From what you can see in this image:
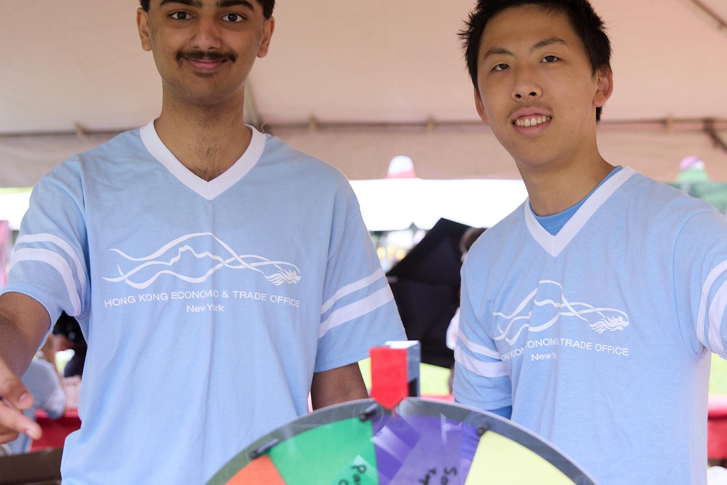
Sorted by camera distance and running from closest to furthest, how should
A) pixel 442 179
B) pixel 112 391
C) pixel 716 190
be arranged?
pixel 112 391, pixel 442 179, pixel 716 190

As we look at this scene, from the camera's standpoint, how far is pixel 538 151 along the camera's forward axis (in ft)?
4.40

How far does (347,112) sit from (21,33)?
1638 millimetres

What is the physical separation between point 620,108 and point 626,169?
11.2ft

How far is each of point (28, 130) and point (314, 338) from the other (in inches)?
159

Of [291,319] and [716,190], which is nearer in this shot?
[291,319]

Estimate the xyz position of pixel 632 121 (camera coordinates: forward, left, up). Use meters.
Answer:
(4.69, -1.54, 0.70)

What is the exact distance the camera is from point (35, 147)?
4951 millimetres

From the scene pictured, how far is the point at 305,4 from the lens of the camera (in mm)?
3911

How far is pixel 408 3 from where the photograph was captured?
3875mm

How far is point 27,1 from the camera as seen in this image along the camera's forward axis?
151 inches

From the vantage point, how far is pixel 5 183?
5.05m

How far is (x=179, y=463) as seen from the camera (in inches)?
49.7

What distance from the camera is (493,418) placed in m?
0.65

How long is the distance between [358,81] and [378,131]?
526mm

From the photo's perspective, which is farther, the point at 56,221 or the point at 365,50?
the point at 365,50

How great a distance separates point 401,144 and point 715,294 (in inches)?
154

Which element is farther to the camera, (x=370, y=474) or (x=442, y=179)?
(x=442, y=179)

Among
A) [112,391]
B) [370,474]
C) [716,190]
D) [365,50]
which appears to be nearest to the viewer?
[370,474]

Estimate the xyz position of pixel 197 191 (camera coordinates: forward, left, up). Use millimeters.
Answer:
(1399, 264, 81)

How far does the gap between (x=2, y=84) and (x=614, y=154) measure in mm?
3212

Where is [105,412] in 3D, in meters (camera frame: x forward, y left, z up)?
(1.31, 0.38, -0.26)

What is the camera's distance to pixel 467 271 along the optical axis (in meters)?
1.47
